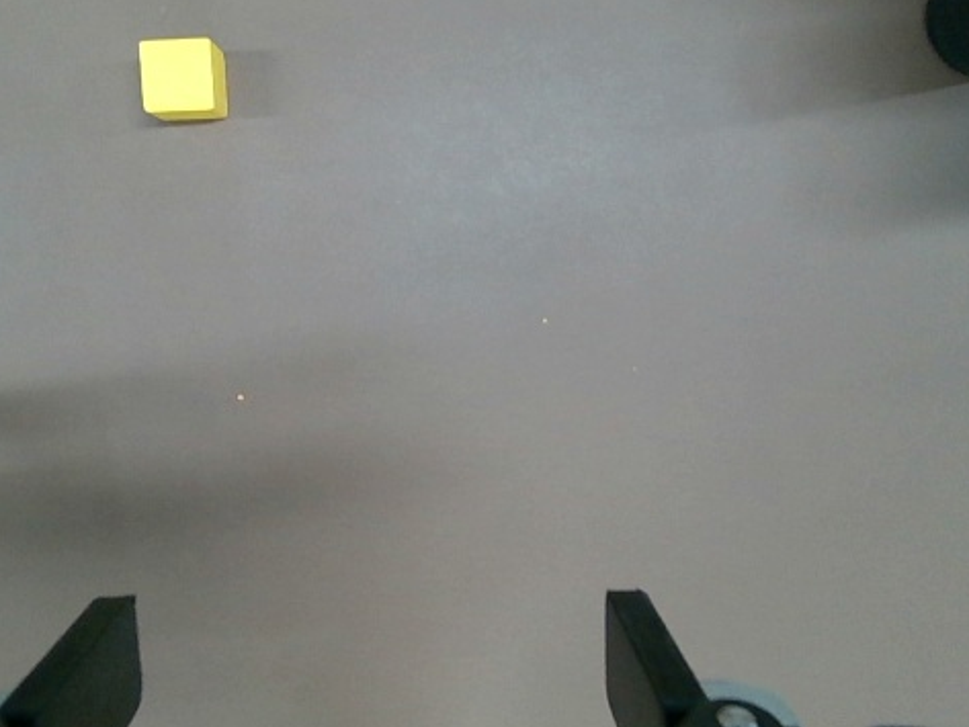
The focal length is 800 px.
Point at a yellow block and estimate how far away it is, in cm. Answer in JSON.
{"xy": [185, 89], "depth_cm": 54.6}
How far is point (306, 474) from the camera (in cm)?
62.8
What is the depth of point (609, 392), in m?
0.627
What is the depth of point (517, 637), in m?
0.646
